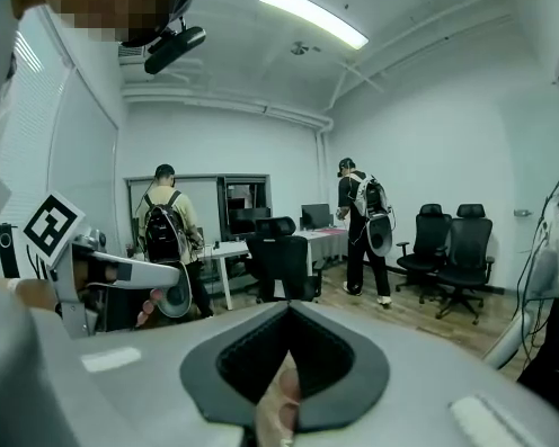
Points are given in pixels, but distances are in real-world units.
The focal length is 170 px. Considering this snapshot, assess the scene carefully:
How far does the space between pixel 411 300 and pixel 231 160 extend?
3.193m

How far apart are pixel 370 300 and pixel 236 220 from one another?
6.796ft

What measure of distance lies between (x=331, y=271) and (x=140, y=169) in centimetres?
344.9

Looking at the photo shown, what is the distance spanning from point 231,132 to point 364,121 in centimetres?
232.0

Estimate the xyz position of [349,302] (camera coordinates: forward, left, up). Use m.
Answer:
(1.897, -0.856, -0.976)

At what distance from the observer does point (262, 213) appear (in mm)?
2495

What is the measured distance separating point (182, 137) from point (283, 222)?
2179 mm

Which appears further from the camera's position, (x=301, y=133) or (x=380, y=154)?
(x=301, y=133)

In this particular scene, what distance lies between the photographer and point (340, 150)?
314.3 cm

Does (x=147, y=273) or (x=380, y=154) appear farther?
(x=380, y=154)

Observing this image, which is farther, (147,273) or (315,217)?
(315,217)

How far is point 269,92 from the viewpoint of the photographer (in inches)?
103.89

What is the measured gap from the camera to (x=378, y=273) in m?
1.792

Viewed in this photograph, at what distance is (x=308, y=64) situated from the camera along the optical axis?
2.137m

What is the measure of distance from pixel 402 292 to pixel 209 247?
2.600 meters

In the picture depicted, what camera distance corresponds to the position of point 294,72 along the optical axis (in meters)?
2.311

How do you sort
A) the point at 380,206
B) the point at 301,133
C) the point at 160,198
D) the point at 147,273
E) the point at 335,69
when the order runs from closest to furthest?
the point at 147,273, the point at 160,198, the point at 380,206, the point at 335,69, the point at 301,133

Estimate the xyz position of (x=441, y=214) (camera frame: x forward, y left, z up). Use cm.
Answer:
(168.4, -208.7, 10.5)

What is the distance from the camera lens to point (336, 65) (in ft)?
6.976

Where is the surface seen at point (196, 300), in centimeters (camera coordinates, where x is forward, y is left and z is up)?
(166.2, 89.1, -82.2)

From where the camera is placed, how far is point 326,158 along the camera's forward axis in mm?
3333

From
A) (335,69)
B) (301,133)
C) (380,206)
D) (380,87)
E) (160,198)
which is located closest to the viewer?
(160,198)

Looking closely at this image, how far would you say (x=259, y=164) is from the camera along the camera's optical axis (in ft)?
9.043
